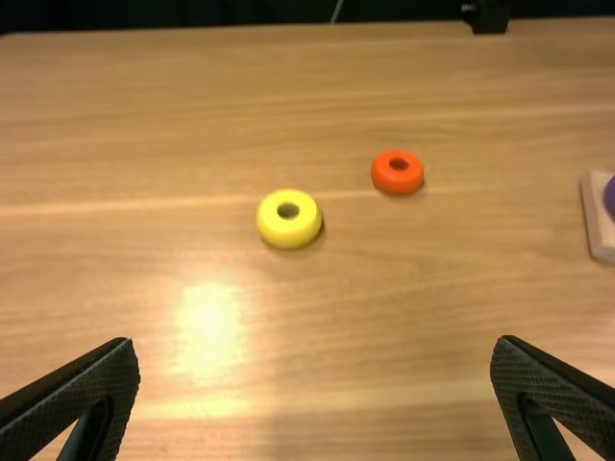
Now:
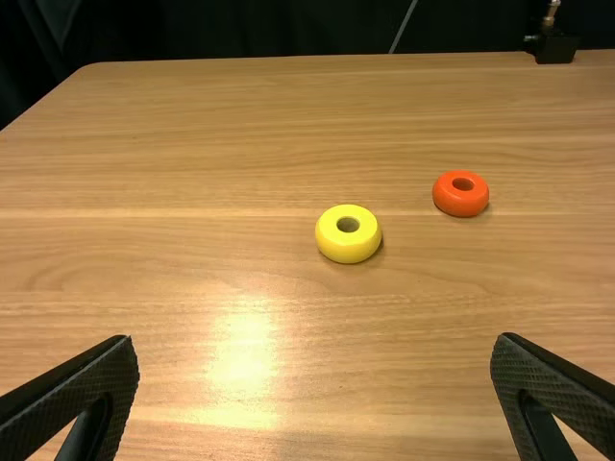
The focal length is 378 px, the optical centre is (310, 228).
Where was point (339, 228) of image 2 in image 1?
[280, 214]
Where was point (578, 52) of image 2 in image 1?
[510, 22]
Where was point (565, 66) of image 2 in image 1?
[498, 38]
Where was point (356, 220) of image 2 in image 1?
[295, 205]
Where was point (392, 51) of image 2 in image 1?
[334, 19]
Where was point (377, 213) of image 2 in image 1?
[317, 196]
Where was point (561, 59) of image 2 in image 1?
[495, 29]
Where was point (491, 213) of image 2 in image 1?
[425, 191]
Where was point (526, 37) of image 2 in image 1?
[463, 7]
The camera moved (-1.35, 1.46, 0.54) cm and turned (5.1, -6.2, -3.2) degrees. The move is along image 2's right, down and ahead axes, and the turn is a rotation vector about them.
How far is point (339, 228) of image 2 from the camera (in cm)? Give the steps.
Same point in image 1: (280, 214)
Lens distortion: small
With the camera's turn undone = (280, 214) rotated by (-5.1, 6.2, 3.2) degrees = (321, 247)
Disparity in y = 247 − 228 = 19 px
Pixels from centre = 247 − 228 = 19 px
Depth = (focal length × move down − pixels from centre × move ahead) ÷ disparity = (378 × 1.46 − 19 × 0.54) ÷ 19 = (551.88 − 10.26) ÷ 19 = 541.62 ÷ 19 = 28.5 cm
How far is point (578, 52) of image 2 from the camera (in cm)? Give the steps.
Same point in image 1: (510, 22)
Lens distortion: small
With the camera's turn undone = (510, 22) rotated by (-5.1, 6.2, 3.2) degrees = (566, 64)
Disparity in x = 566 − 578 = -12 px
Pixels from centre = 566 − 310 = 256 px
Depth = (focal length × move right − pixels from centre × move ahead) ÷ disparity = (378 × (-1.35) − 256 × 0.54) ÷ (-12) = (-510.3 − 138.24) ÷ (-12) = -648.54 ÷ (-12) = 54.0 cm
